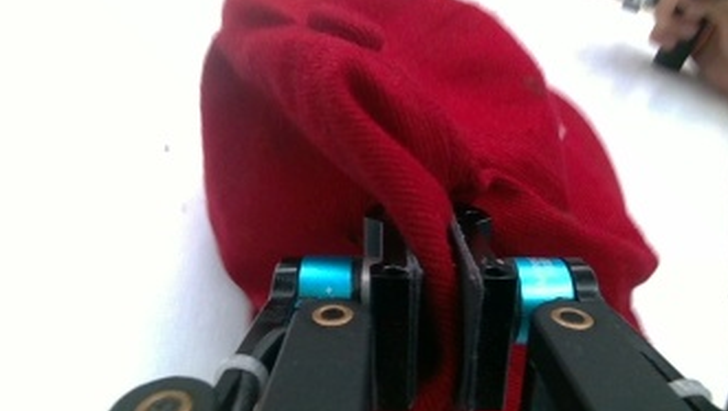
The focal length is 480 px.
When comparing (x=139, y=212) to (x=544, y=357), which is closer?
(x=544, y=357)

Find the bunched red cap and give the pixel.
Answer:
(383, 119)

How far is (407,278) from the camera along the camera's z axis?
0.08 m

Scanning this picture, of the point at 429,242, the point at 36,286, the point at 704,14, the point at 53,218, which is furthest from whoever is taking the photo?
the point at 704,14

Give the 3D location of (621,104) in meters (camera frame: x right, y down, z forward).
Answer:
(0.190, -0.074, 0.347)

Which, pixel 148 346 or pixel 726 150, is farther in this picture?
pixel 726 150

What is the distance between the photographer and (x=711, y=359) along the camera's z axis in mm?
188

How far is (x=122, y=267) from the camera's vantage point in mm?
181

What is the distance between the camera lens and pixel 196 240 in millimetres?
195

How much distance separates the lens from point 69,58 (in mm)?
282

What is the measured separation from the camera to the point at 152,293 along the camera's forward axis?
0.17 metres

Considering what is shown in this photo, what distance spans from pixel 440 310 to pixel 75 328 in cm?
13.5

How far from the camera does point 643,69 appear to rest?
1.321 ft

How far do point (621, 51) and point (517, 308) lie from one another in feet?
1.40

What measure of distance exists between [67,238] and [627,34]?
1.630ft

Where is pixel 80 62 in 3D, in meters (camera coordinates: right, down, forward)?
(-0.163, -0.082, 0.280)

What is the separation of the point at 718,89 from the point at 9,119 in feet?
1.63

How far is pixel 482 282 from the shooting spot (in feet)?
0.26
